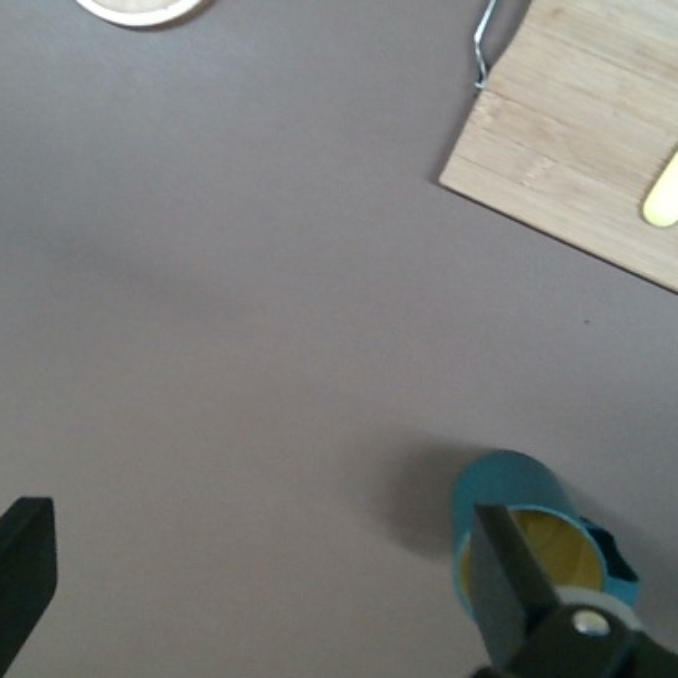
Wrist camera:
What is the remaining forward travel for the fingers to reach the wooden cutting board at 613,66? 11.1 in
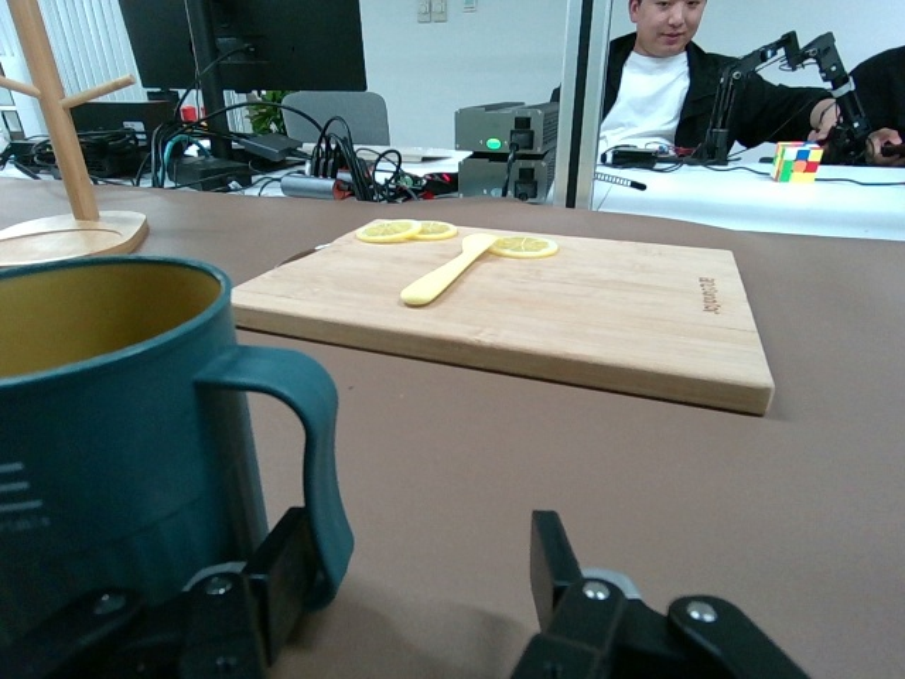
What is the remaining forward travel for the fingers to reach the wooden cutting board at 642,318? 6.6 in
